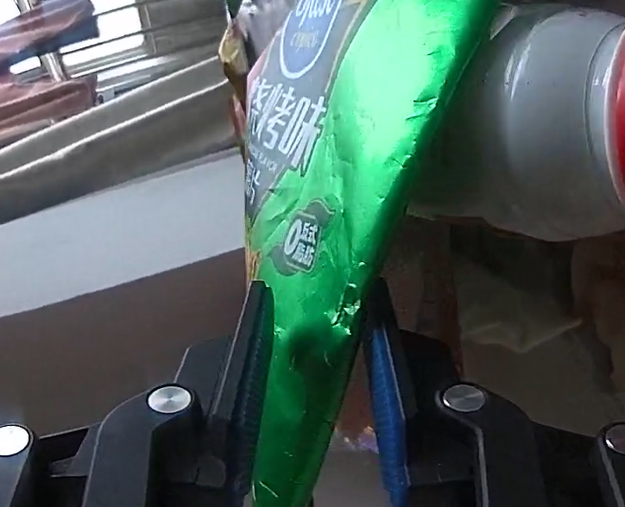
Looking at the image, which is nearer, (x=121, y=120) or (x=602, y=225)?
(x=602, y=225)

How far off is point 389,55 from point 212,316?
4.229ft

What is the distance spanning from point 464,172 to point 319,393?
0.055 m

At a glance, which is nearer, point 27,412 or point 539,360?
point 539,360

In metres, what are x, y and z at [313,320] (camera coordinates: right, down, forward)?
(0.000, 0.015, 0.114)

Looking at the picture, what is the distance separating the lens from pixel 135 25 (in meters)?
2.090

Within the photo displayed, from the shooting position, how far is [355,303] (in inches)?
4.10

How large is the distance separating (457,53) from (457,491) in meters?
0.076

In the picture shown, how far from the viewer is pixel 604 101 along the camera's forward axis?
7.2cm

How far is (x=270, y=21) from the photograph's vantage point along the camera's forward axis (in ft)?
1.388

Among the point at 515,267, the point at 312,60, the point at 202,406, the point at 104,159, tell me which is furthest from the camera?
the point at 104,159

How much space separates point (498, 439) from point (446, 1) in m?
0.083

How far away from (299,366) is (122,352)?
1318 millimetres

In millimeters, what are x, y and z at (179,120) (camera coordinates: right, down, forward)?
(-362, -353, 1363)

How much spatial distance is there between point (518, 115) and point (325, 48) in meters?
0.070

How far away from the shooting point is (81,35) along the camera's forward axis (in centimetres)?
174.4

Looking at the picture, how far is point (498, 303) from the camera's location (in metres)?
0.181

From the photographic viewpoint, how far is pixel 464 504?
7.3 centimetres

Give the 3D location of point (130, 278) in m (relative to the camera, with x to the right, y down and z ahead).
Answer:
(-0.414, 0.065, 1.166)

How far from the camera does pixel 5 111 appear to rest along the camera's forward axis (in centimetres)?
151.1

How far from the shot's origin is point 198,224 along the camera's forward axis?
1.255 m

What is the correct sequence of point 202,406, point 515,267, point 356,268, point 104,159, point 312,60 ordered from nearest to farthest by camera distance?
point 202,406, point 356,268, point 312,60, point 515,267, point 104,159

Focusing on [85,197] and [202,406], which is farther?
[85,197]
